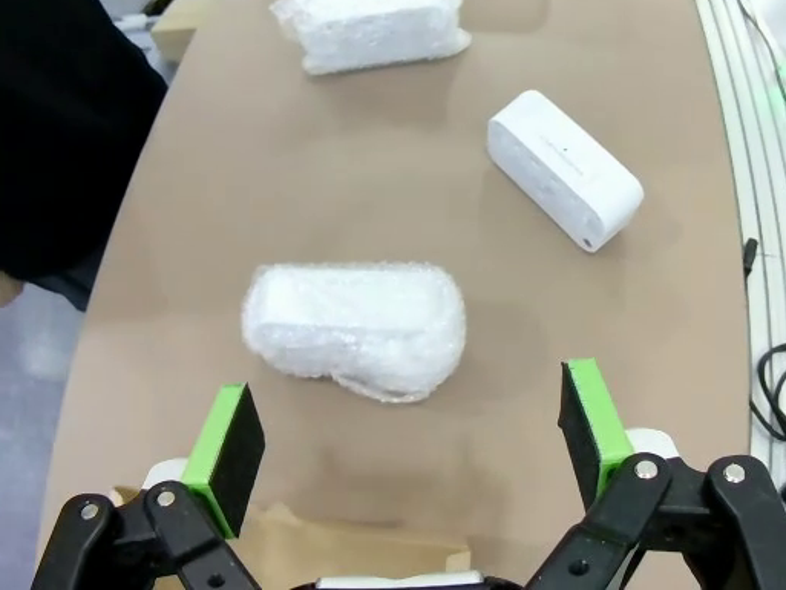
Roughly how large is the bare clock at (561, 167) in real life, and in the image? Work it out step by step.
Actual size: about 13.5 cm
Edges: (502, 109), (622, 227)
Size in pixels = sqrt((622 - 502)^2 + (227 - 109)^2) = 168 px
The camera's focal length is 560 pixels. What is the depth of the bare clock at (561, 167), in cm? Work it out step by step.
Distance = focal length * actual size / size in pixels = 560 * 13.5 / 168 = 45.0 cm
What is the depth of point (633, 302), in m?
0.440
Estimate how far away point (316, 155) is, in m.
0.520
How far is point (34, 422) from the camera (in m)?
1.345
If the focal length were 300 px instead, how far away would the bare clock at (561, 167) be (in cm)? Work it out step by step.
Distance = focal length * actual size / size in pixels = 300 * 13.5 / 168 = 24.1 cm
